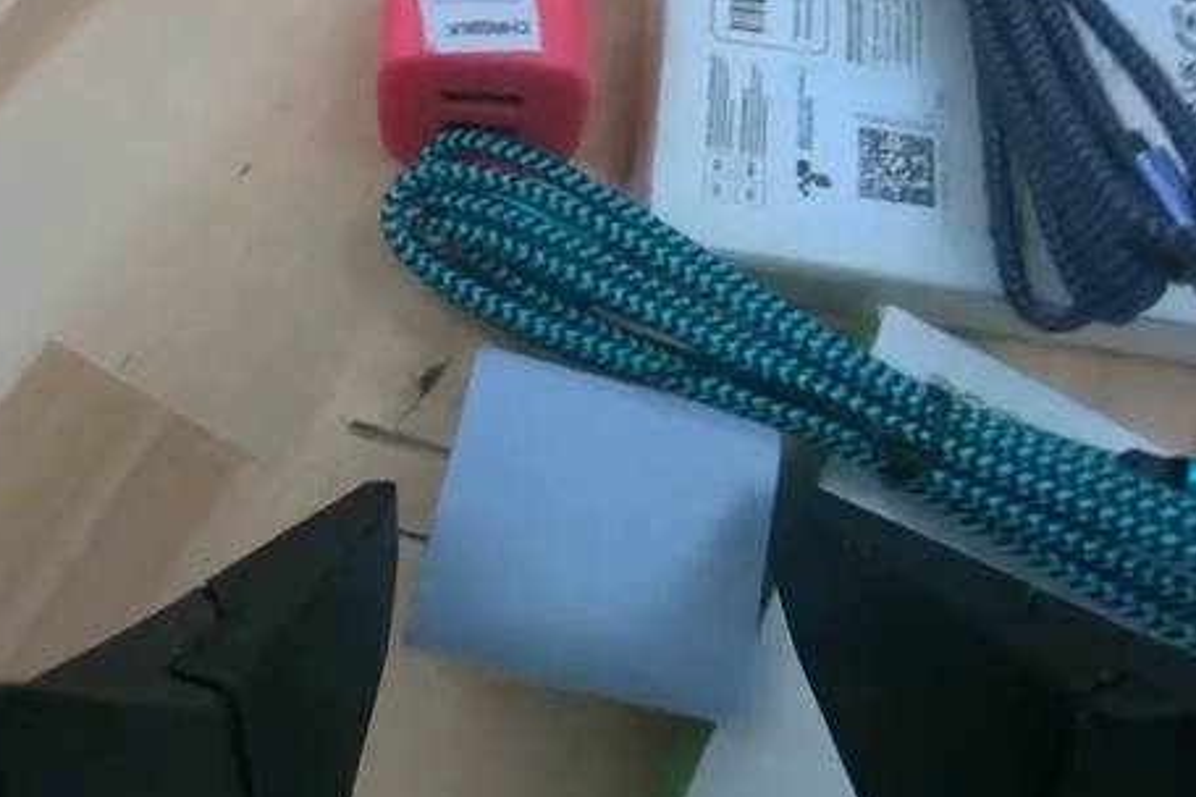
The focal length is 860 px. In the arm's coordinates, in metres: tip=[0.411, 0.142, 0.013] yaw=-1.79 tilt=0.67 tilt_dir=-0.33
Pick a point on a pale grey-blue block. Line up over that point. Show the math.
Pale grey-blue block: at (599, 533)
Where the gripper would land: (582, 515)
Gap right in the picture: about 0.002 m
Gap up in the picture: about -0.003 m
Picture right, in the arm's axes = (cos(yaw), sin(yaw)) = (cos(-1.79), sin(-1.79)) = (-0.217, -0.976)
Picture up, in the arm's axes = (-sin(yaw), cos(yaw)) = (0.976, -0.217)
Move = gap right * picture right + gap up * picture up = 0.002 * (-0.217, -0.976) + (-0.003) * (0.976, -0.217) = (-0.003, -0.001) m
Goal = tip + move = (0.411, 0.142) + (-0.003, -0.001) = (0.408, 0.141) m
Distance to move = sqrt((-0.003)^2 + (-0.001)^2) = 0.003 m
Already lined up (within 0.02 m)? 0.003 < 0.02, so yes
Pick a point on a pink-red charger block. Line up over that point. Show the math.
Pink-red charger block: at (483, 22)
Where the gripper would land: (582, 515)
Gap right in the picture: about -0.014 m
Gap up in the picture: about 0.068 m
Picture right, in the arm's axes = (cos(yaw), sin(yaw)) = (cos(-1.79), sin(-1.79)) = (-0.217, -0.976)
Picture up, in the arm's axes = (-sin(yaw), cos(yaw)) = (0.976, -0.217)
Move = gap right * picture right + gap up * picture up = -0.014 * (-0.217, -0.976) + 0.068 * (0.976, -0.217) = (0.069, -0.001) m
Goal = tip + move = (0.411, 0.142) + (0.069, -0.001) = (0.480, 0.141) m
Distance to move = sqrt(0.069^2 + (-0.001)^2) = 0.069 m
Already lined up (within 0.02 m)? 0.069 >= 0.02, so no
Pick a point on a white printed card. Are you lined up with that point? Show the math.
White printed card: at (848, 72)
Where the gripper would land: (582, 515)
Gap right in the picture: about 0.044 m
Gap up in the picture: about 0.069 m
Picture right, in the arm's axes = (cos(yaw), sin(yaw)) = (cos(-1.79), sin(-1.79)) = (-0.217, -0.976)
Picture up, in the arm's axes = (-sin(yaw), cos(yaw)) = (0.976, -0.217)
Move = gap right * picture right + gap up * picture up = 0.044 * (-0.217, -0.976) + 0.069 * (0.976, -0.217) = (0.058, -0.058) m
Goal = tip + move = (0.411, 0.142) + (0.058, -0.058) = (0.469, 0.084) m
Distance to move = sqrt(0.058^2 + (-0.058)^2) = 0.082 m
Lined up (within 0.02 m)? 0.082 >= 0.02, so no
